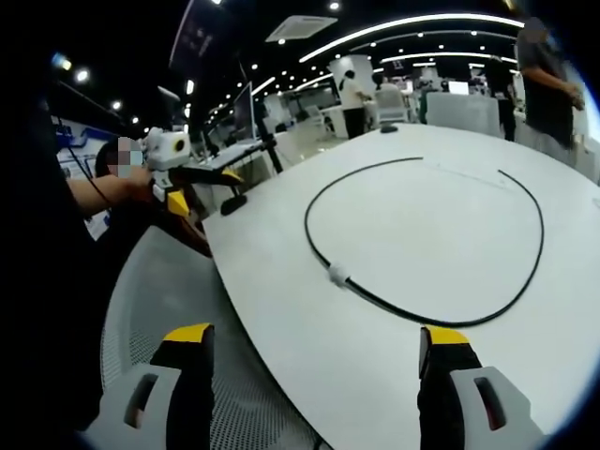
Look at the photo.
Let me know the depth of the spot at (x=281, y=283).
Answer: Approx. 298 millimeters
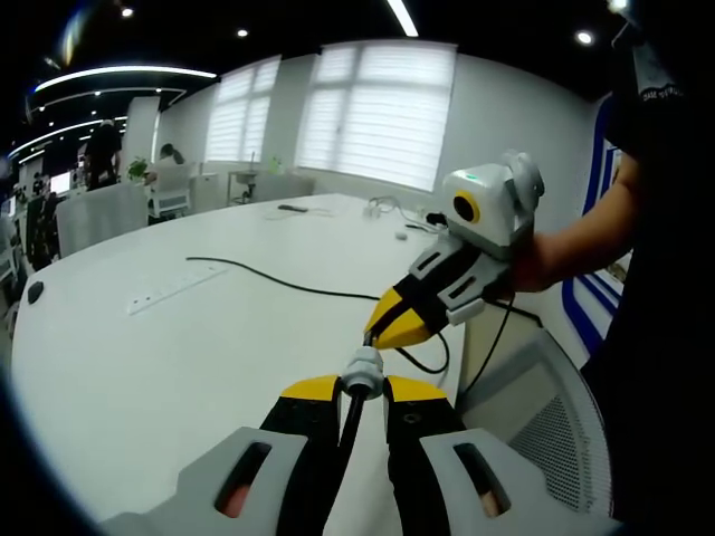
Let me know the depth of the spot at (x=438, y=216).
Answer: Approx. 1514 millimeters
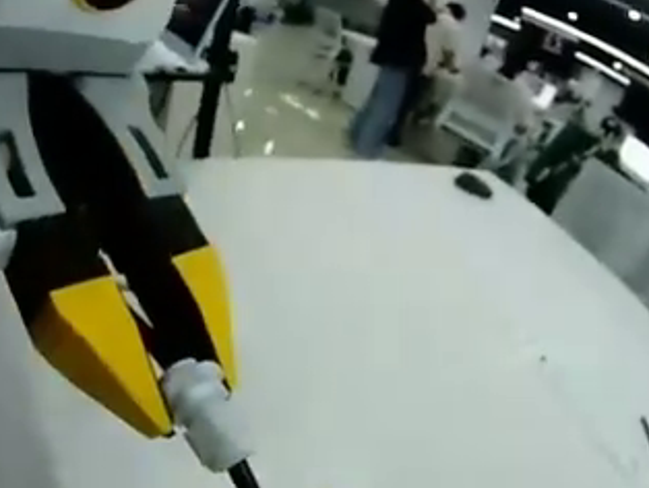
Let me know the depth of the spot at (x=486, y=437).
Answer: Approx. 373 millimeters
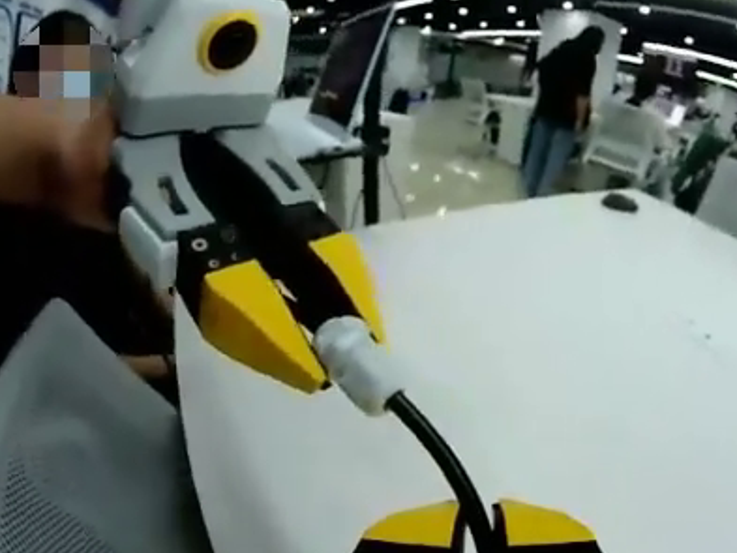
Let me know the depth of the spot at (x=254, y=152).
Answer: Approx. 174 millimeters
